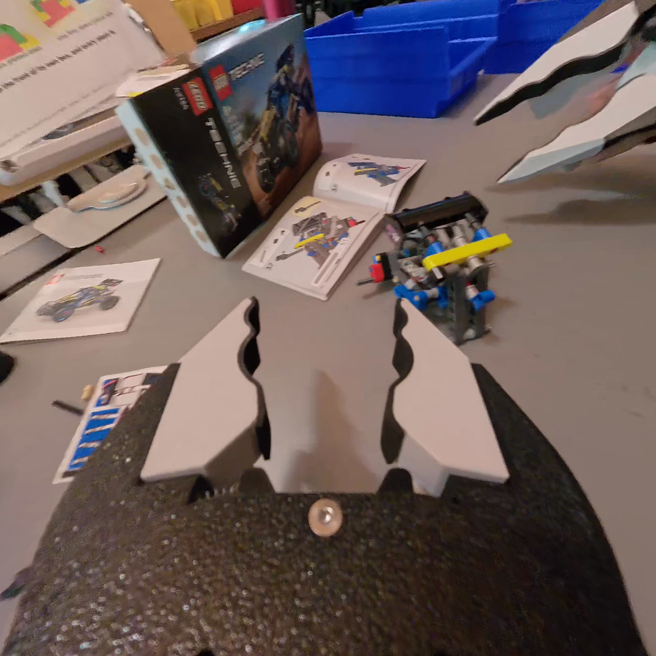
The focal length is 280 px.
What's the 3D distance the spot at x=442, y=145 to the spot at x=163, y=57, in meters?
around 0.366 m
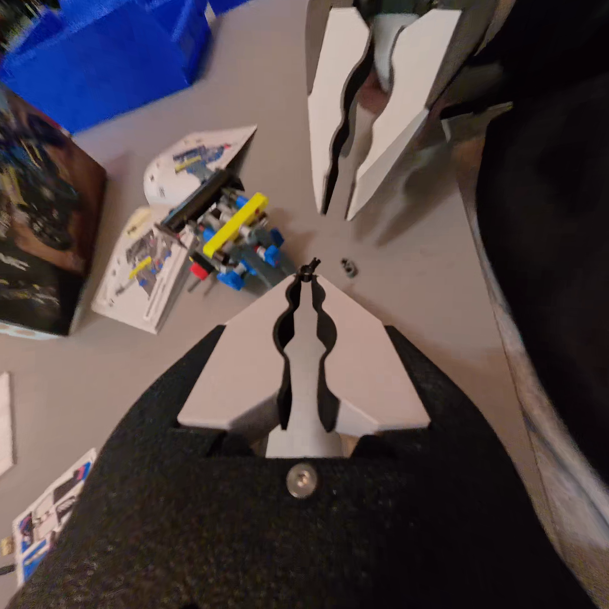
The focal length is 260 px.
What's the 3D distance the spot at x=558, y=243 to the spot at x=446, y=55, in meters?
around 0.126 m
